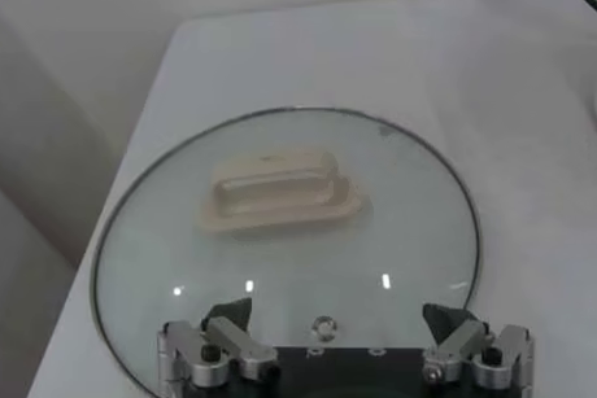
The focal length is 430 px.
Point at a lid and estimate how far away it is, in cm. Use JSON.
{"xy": [304, 211], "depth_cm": 28.9}
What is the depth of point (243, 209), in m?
0.292
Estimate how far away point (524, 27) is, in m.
0.470
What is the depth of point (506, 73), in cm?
42.3
